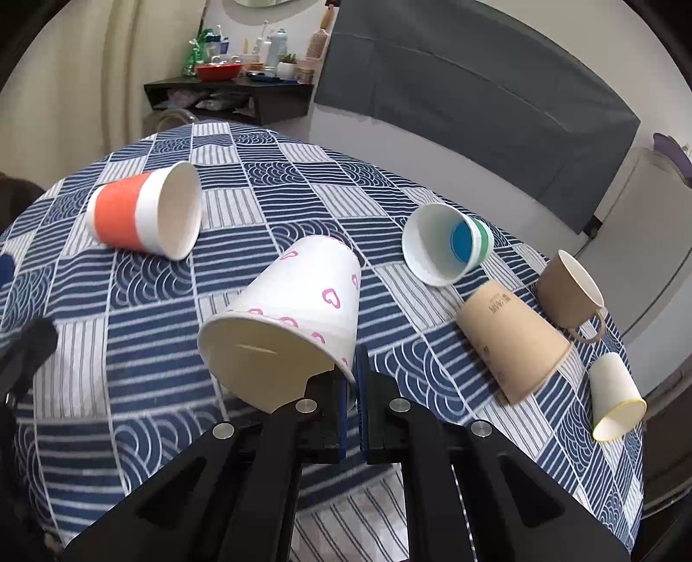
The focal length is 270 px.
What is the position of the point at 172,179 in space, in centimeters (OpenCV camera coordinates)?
(-11.9, -7.5, 14.5)

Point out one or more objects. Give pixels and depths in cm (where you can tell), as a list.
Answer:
- brown mug (567, 290): 23.4 cm
- blue-and-white patterned cloth (130, 311): 14.0 cm
- small white cup (614, 398)
- shelf (229, 93)
- brown paper cup (510, 342): 15.6 cm

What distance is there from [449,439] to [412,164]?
95.4 centimetres

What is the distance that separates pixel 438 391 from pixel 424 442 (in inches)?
4.69

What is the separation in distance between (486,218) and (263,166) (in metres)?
0.852

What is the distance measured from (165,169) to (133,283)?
0.087 meters

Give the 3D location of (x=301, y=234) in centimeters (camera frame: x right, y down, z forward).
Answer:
(-4.0, -5.0, 24.2)

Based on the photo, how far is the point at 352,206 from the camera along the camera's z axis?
30.2 cm

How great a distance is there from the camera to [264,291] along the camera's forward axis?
10.0 cm

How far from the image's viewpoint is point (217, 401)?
0.412 ft

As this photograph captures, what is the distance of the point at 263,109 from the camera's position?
0.640m

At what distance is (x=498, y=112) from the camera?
619mm

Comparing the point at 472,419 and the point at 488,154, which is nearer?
the point at 472,419

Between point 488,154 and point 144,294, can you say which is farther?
point 488,154

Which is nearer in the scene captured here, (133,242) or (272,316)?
(272,316)

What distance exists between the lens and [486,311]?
0.573 feet

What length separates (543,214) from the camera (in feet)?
2.512

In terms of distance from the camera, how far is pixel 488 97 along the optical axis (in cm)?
60.1
